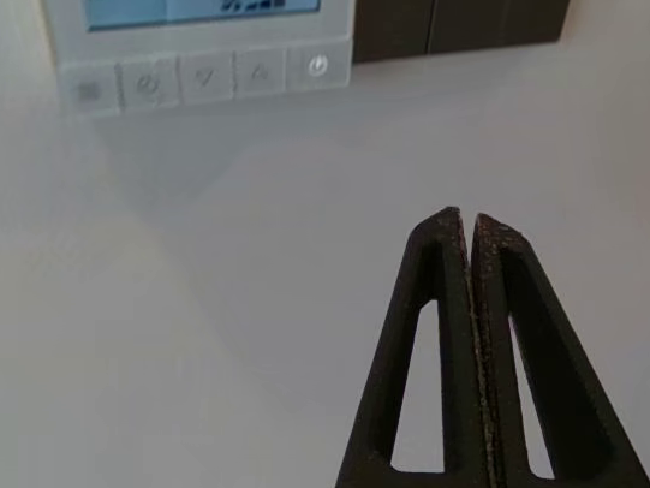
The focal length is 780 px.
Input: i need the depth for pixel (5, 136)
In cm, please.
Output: approximately 23.9 centimetres
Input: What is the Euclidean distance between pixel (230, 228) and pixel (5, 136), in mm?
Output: approximately 80 millimetres
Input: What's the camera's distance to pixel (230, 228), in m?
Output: approximately 0.287 metres
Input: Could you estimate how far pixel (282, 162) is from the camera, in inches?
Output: approximately 10.9 inches
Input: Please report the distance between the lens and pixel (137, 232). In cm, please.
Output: approximately 27.5 centimetres
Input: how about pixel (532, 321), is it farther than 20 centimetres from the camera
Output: no
